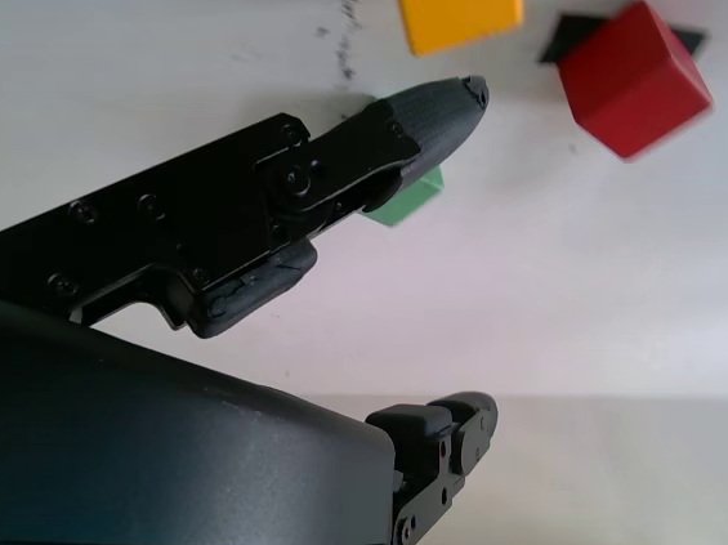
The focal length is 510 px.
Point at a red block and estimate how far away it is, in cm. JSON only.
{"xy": [637, 75], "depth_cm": 23.2}
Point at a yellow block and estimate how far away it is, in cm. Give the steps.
Pixel: (456, 18)
Edges: (403, 27), (516, 27)
Apparent span = 516 - 403 = 113 px
Real span ~ 4.8 cm
Depth = focal length * real span / apparent span = 510 * 4.8 / 113 = 21.7 cm
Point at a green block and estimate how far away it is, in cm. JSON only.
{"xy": [402, 209], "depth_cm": 30.2}
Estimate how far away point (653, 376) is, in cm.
73.5
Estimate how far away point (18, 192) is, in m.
0.343
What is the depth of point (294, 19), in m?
0.247
